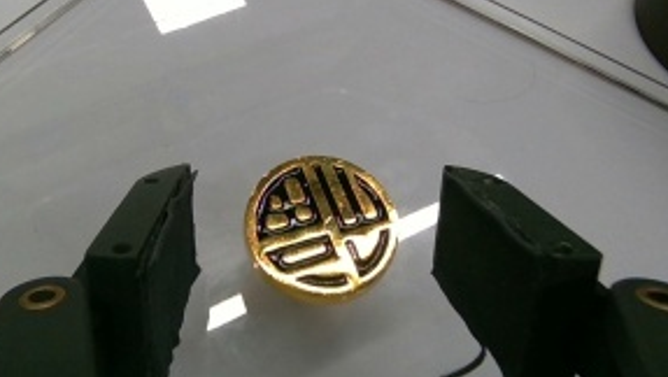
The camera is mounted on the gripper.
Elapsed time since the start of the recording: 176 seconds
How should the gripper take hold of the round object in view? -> Grip it gently by its opposite sides.
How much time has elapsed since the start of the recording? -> The elapsed time is 176 seconds.
If you measured from the camera, how much farther would the spot at pixel (657, 168) be than the spot at pixel (203, 294)? -> Approx. 43 mm
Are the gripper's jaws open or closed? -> Open
Checking: how far is the gold knob at (320, 224) from my camera right now? -> Approx. 104 mm
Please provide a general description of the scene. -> A round, gold-coloured object with a dark recessed pattern rests on a smooth, pale grey surface. Two dark gripper fingers are positioned on either side of it, and bright patches of reflected light appear on the surface.
